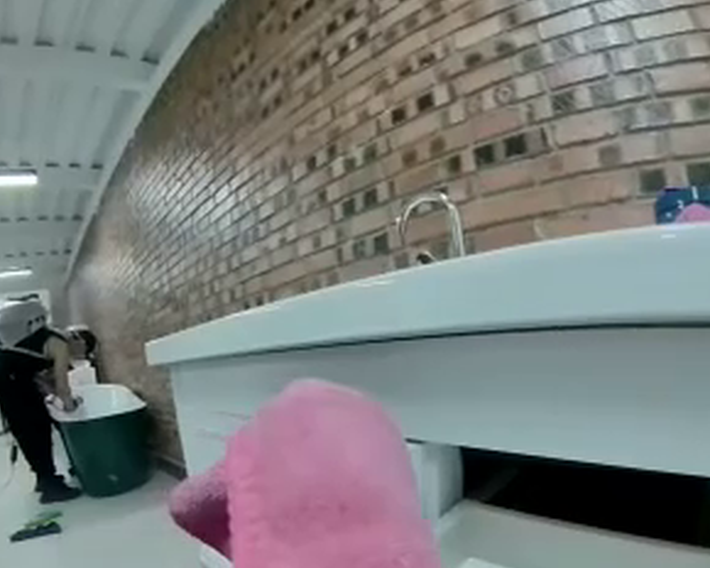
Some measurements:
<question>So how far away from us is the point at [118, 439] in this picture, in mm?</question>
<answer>Roughly 1951 mm.</answer>
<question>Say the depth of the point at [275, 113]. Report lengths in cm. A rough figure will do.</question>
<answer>Roughly 133 cm.</answer>
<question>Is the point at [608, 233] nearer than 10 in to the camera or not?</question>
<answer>Yes.</answer>
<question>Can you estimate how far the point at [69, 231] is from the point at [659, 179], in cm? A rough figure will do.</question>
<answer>Roughly 605 cm.</answer>
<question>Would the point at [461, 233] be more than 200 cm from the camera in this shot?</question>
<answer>No.</answer>
